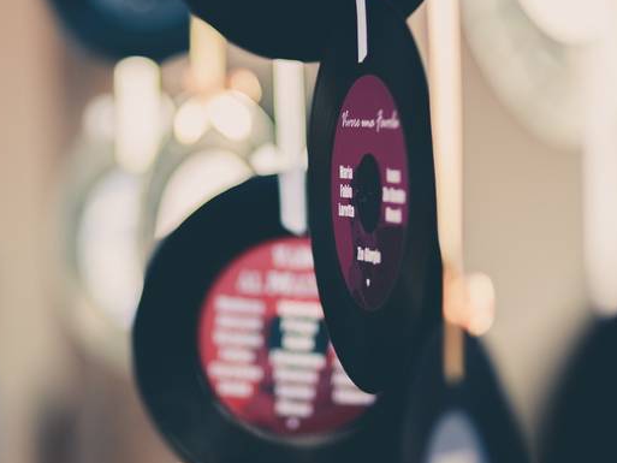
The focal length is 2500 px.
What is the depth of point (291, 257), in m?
1.271
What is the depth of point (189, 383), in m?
1.297
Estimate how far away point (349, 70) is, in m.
1.125
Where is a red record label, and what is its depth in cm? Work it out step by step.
Position in the image: (276, 344)
Endpoints: (242, 255), (307, 433)
Span in pixels = √((307 − 242)² + (433 − 255)²) = 189 px
Real span ≈ 9.7 cm
Depth = focal length × real span ÷ span in pixels = 2500 × 9.7 ÷ 189 = 128.3 cm
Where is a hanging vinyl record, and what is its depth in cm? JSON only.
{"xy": [375, 196], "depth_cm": 110.8}
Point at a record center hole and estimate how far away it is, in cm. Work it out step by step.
Position in the image: (368, 194)
Endpoints: (368, 153), (368, 232)
Span in pixels = 232 − 153 = 79 px
Real span ≈ 3.5 cm
Depth = focal length × real span ÷ span in pixels = 2500 × 3.5 ÷ 79 = 110.8 cm
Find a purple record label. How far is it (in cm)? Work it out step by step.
Position in the image: (369, 191)
Endpoints: (367, 76), (369, 309)
Span in pixels = √((369 − 367)² + (309 − 76)²) = 233 px
Real span ≈ 10.4 cm
Depth = focal length × real span ÷ span in pixels = 2500 × 10.4 ÷ 233 = 111.6 cm
